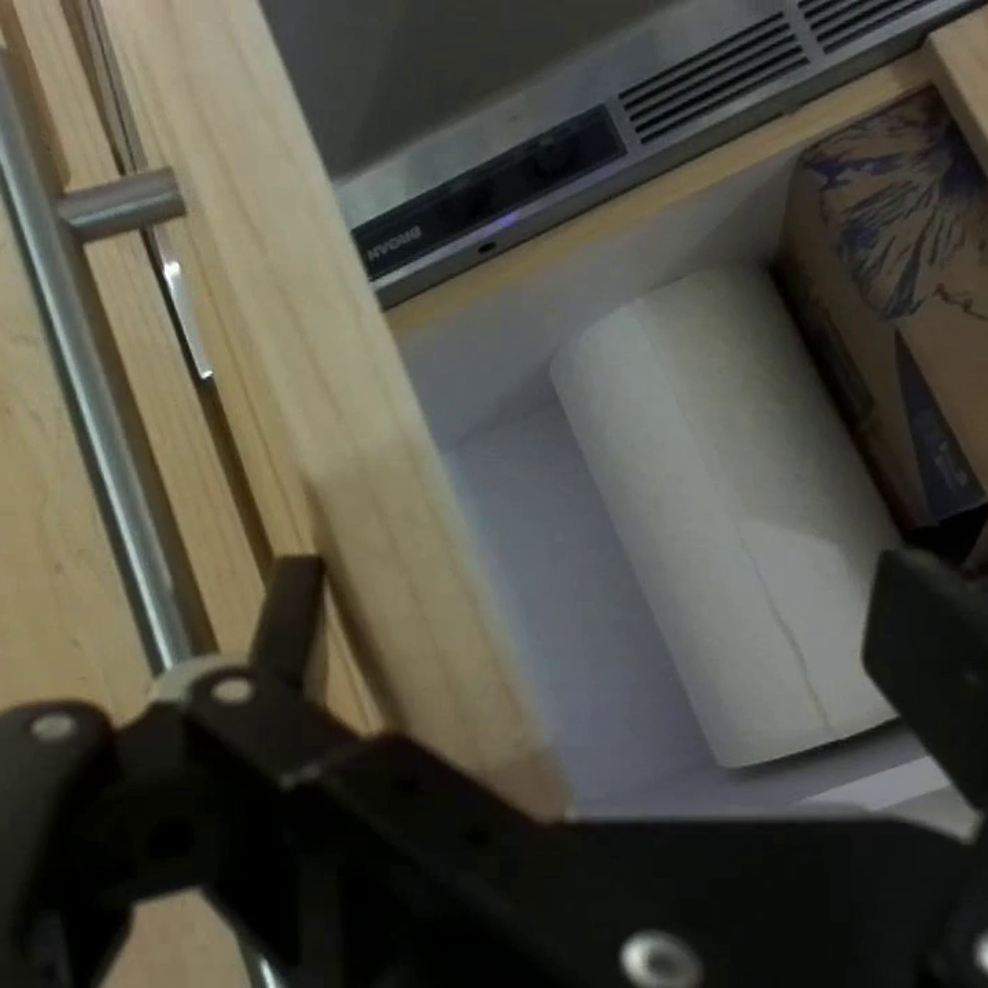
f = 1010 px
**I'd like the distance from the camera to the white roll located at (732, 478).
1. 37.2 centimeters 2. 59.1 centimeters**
2.

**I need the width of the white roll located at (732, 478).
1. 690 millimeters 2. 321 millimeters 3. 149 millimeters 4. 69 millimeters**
3.

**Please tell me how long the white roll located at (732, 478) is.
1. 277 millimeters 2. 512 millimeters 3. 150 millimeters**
1.

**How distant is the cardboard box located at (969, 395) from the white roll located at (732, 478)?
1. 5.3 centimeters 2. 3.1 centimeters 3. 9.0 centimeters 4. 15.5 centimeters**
4.

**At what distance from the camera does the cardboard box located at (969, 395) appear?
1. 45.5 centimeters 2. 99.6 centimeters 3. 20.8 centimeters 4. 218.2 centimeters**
1.

